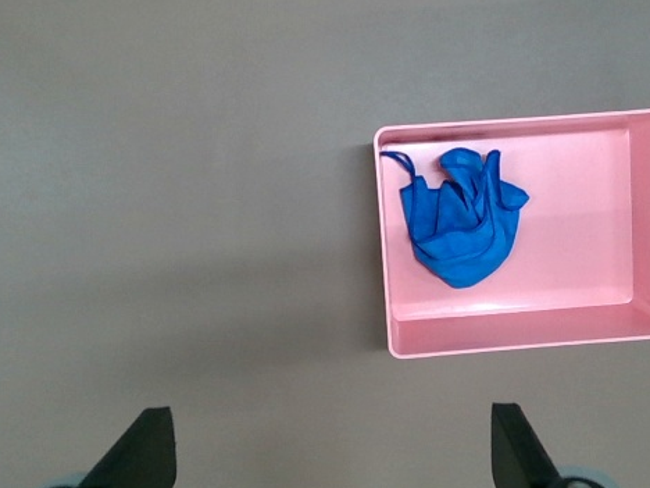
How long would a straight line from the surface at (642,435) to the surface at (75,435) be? ~721 millimeters
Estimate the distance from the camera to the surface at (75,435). ~712 millimeters
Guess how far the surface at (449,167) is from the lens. ~614 millimeters
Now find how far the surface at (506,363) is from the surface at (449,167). ~257 millimeters
